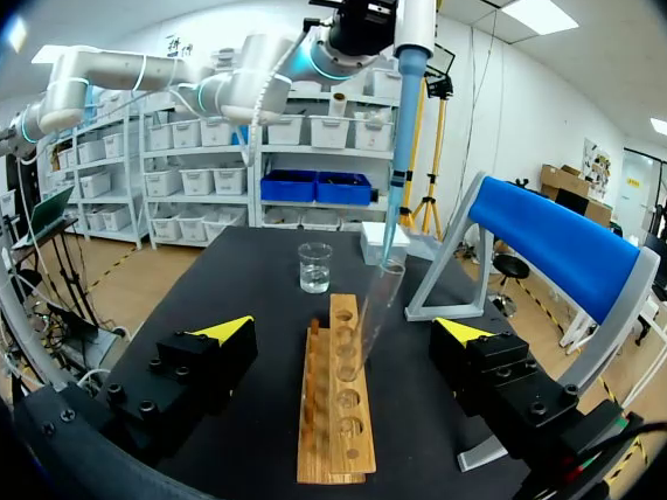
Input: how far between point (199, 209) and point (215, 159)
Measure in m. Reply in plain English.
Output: It comes to 0.52 meters.
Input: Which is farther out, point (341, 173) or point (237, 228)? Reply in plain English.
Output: The farther one is point (341, 173).
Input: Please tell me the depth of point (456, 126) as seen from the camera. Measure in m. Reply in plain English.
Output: Roughly 2.06 meters.
